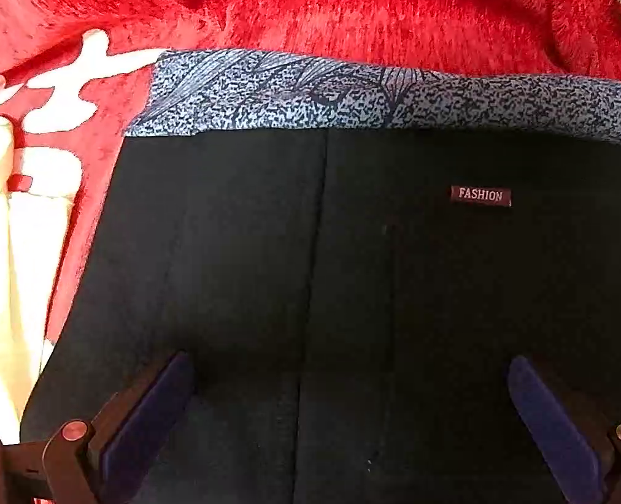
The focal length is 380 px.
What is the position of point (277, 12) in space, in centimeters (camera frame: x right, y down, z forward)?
(-1.8, -11.3, 15.4)

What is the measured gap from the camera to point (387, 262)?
4.84 inches

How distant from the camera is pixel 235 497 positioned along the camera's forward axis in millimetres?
109

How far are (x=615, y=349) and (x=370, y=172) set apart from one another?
11.0 centimetres

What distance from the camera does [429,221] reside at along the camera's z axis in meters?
0.12

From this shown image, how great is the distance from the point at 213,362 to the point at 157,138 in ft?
0.30

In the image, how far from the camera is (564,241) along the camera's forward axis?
10.3 cm

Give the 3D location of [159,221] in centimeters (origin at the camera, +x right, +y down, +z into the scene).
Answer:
(-5.9, -1.2, 13.9)

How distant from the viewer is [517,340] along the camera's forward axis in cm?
10.8

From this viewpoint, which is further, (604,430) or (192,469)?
(192,469)

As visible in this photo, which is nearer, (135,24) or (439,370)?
(439,370)

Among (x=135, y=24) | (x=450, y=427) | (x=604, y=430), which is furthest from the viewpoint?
(x=135, y=24)

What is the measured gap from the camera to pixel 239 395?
0.12 meters

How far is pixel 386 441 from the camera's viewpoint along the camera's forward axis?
0.11m

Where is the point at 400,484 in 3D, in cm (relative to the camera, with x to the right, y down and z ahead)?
(2.7, 7.5, 10.3)

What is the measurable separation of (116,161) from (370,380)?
0.429 ft

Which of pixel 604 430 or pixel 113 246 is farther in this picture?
pixel 113 246

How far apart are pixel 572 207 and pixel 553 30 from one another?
0.10 m

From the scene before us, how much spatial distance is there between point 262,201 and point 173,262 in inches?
1.60

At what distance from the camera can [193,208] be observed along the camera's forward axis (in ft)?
0.46

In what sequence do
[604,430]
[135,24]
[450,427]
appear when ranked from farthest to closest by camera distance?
[135,24]
[450,427]
[604,430]

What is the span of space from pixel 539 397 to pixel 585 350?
0.04m

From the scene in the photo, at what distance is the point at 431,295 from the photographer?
4.64 inches
